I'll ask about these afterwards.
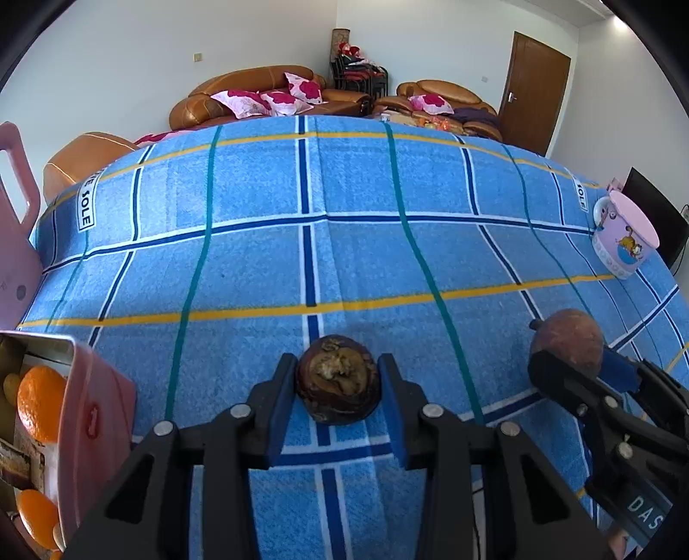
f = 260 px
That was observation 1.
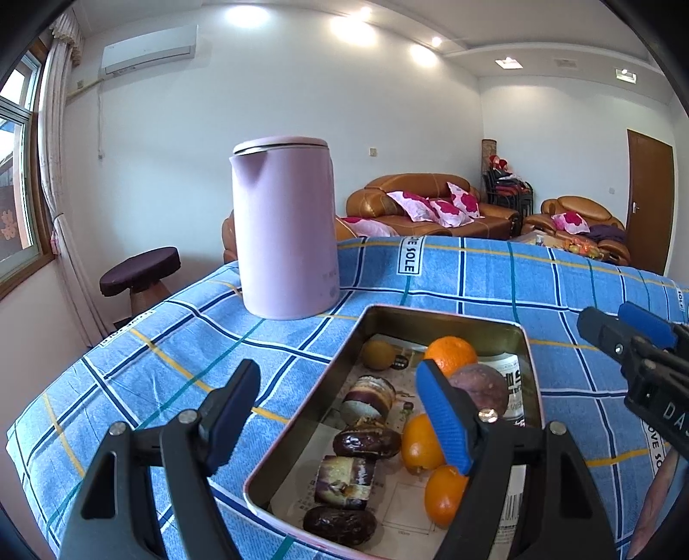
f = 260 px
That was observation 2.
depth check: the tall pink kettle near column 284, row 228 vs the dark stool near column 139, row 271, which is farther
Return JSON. {"answer": "dark stool"}
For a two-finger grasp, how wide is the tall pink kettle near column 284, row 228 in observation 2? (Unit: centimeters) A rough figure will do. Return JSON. {"answer_cm": 12}
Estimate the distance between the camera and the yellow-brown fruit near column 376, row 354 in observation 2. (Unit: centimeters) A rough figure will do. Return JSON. {"answer_cm": 22}
